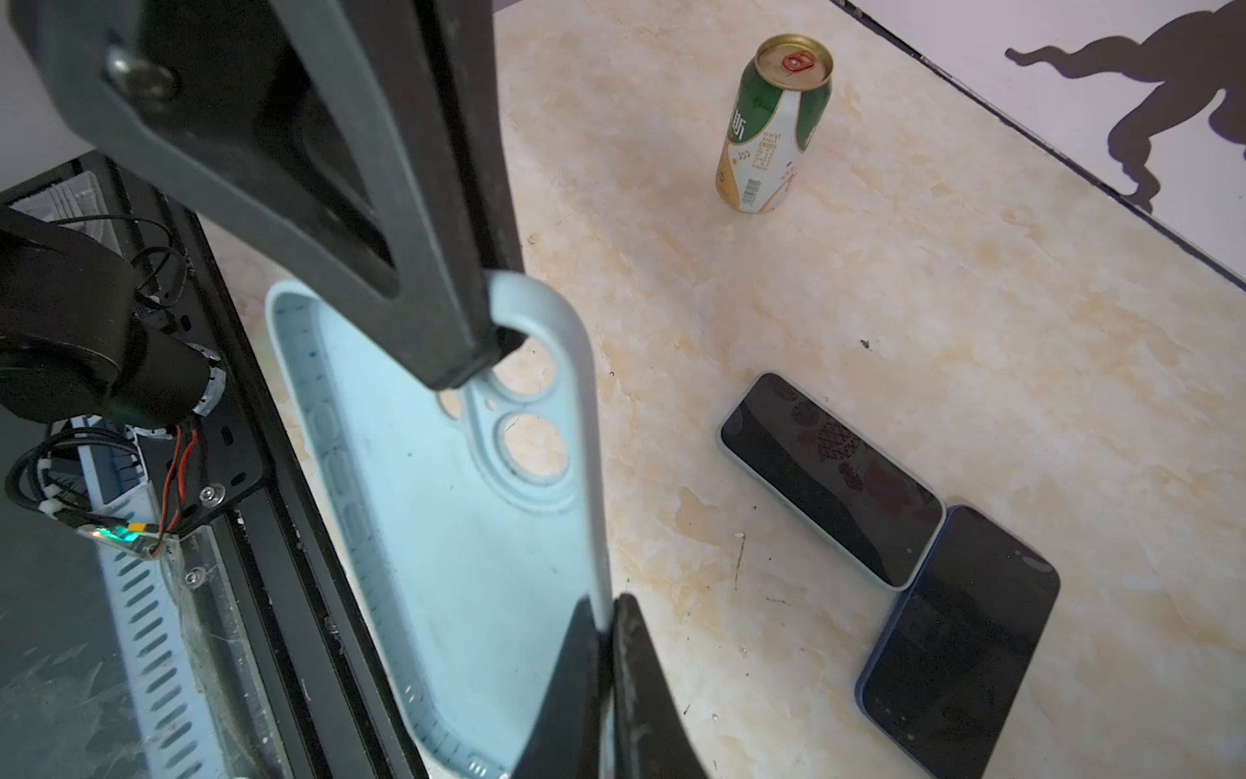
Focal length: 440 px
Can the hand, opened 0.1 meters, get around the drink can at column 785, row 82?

yes

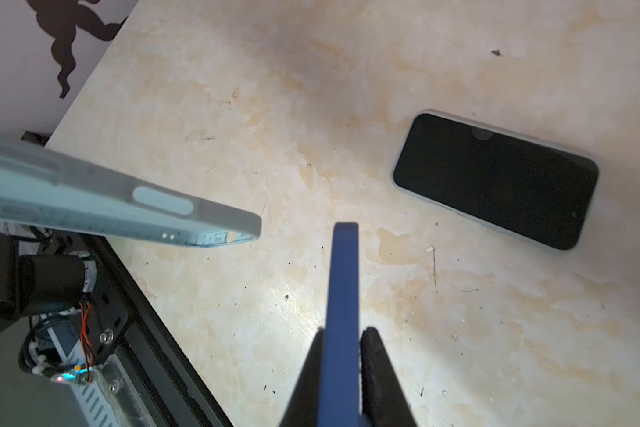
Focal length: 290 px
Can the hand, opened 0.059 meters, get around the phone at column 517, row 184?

no

